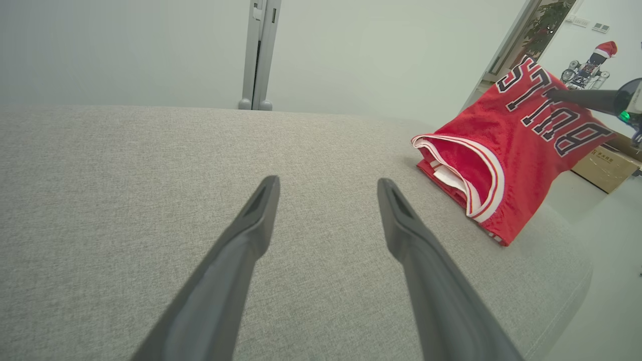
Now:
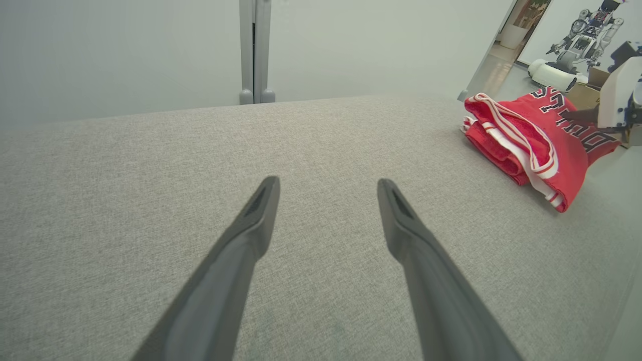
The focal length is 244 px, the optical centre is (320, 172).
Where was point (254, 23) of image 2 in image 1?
[259, 40]
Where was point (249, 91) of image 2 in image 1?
[248, 100]
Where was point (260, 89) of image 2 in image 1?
[258, 100]
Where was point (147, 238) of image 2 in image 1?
[138, 201]
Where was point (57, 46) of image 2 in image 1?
[77, 38]
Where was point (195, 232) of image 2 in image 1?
[179, 202]
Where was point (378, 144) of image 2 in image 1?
[352, 154]
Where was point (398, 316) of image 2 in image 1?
[339, 286]
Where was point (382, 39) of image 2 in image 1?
[377, 67]
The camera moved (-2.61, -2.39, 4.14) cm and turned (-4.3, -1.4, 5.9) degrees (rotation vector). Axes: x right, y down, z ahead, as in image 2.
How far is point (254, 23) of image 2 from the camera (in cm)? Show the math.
Match in image 1: (259, 40)
Lens distortion: small
With the camera's turn undone = (259, 40) rotated by (4.3, 1.4, -5.9) degrees = (248, 23)
Shift in x = 248 - 254 = -6 px, too small to triangulate
Estimated depth: about 62.0 cm
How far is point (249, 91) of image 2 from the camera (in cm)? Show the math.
Match in image 1: (248, 100)
Lens distortion: small
With the camera's turn undone = (248, 100) rotated by (4.3, 1.4, -5.9) degrees = (245, 88)
Shift in x = 245 - 249 = -4 px, too small to triangulate
Estimated depth: about 71.5 cm
